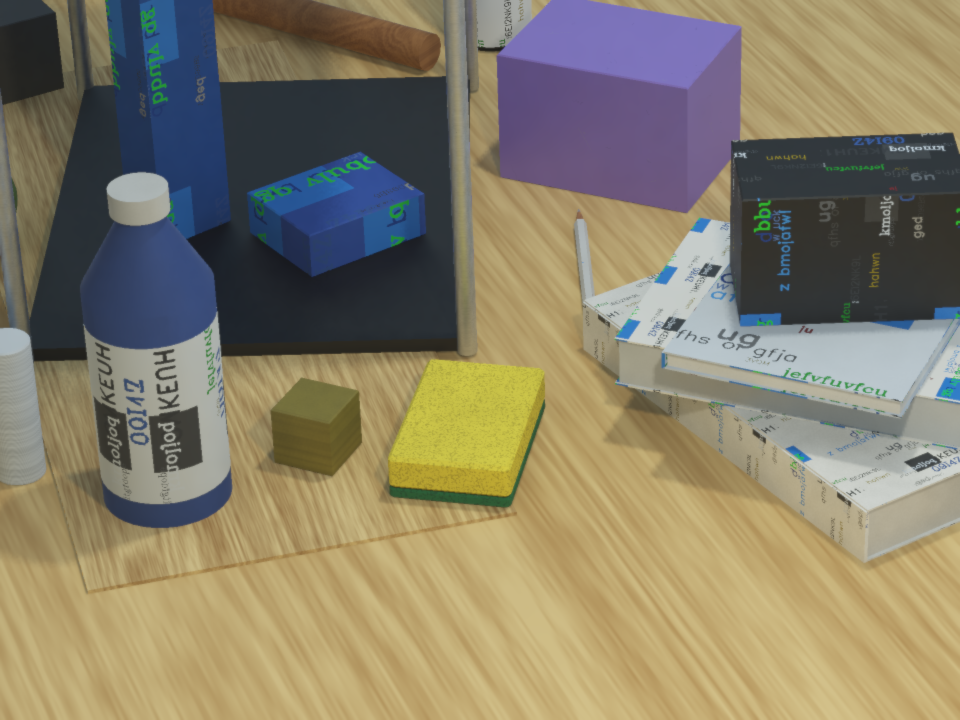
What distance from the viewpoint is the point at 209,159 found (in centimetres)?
183.6

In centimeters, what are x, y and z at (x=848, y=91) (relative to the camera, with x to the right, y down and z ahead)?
(23.4, -17.0, 200.6)

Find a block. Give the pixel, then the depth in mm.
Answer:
(316,426), 1635 mm

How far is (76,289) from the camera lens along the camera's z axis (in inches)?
71.06

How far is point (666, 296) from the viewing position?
168.2cm

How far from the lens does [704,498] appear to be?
64.01 inches

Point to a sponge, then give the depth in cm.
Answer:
(467, 433), 163.5 cm

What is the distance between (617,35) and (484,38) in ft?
0.60

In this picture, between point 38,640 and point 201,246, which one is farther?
point 201,246

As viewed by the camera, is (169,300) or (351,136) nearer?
(169,300)

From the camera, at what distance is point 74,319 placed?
69.95 inches

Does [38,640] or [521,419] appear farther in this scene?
[521,419]

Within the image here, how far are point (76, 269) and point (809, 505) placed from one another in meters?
0.47

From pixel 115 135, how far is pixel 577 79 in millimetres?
302

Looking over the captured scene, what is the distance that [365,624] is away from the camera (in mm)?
1543

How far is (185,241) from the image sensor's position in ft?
5.14

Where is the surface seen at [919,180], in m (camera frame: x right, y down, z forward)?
(0.223, -0.091, 1.604)

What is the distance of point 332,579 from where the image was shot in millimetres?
1576

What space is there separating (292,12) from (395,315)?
1.248 feet
